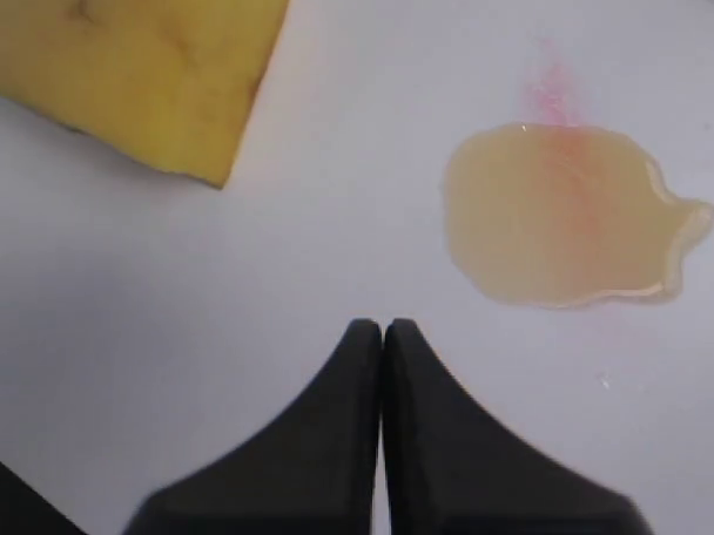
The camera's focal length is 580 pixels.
Is the spill at column 561, row 215 on the gripper's right or left side?
Answer: right
Where is the yellow sponge left-right relative to the gripper fingers, and how far (centimeters)? Leave out the unit. Use signs: + is left.
Answer: 8.8
Does the TCP fall short of the spill at column 561, row 215 after 10 centimeters along its heading? (yes/no)
Answer: Yes
